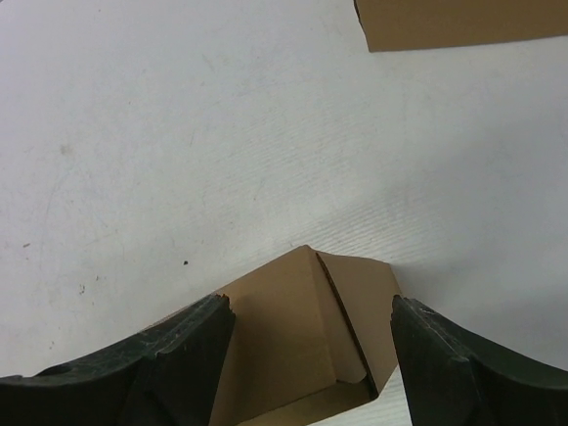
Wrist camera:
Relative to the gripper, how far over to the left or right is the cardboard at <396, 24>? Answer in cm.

Approximately 7.2 cm right.

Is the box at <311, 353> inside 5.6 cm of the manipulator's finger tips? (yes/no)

yes

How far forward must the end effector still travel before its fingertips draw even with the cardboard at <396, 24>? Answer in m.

0.247 m ahead.

